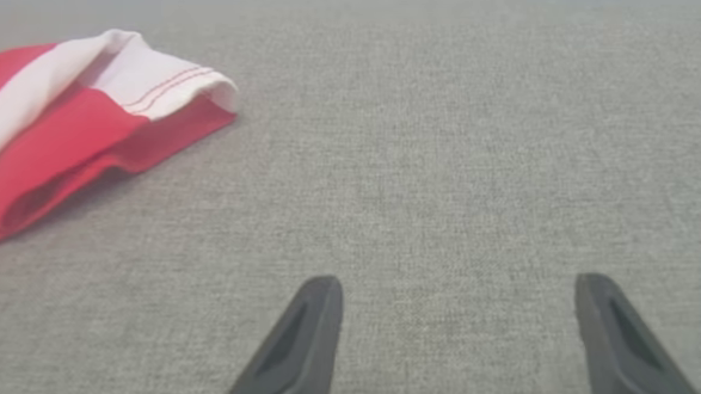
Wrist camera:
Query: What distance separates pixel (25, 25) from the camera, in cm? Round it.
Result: 32 cm
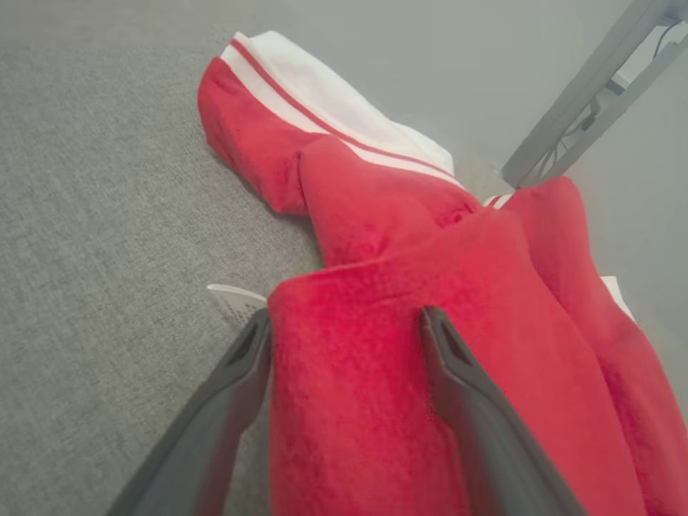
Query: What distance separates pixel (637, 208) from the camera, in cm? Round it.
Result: 46 cm
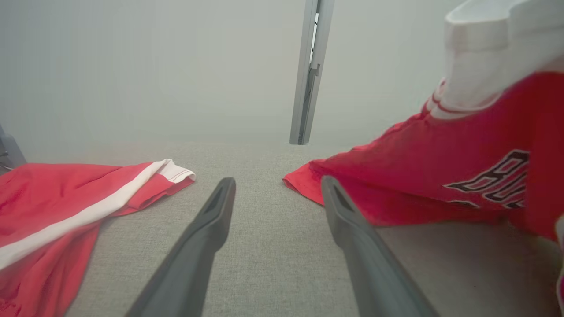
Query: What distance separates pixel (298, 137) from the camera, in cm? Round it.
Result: 77 cm
